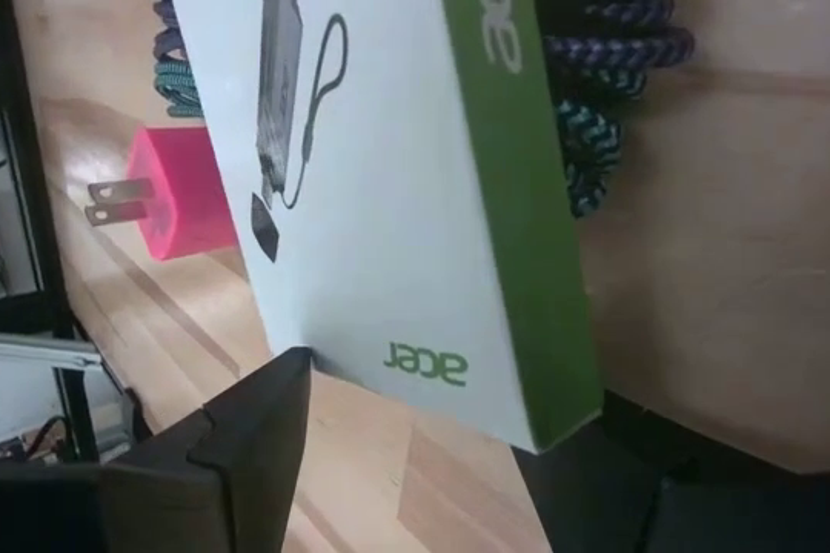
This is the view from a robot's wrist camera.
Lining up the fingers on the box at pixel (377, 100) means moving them zero inches to the left and two inches up.
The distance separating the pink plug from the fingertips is three inches.
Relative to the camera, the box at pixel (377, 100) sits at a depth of three inches.
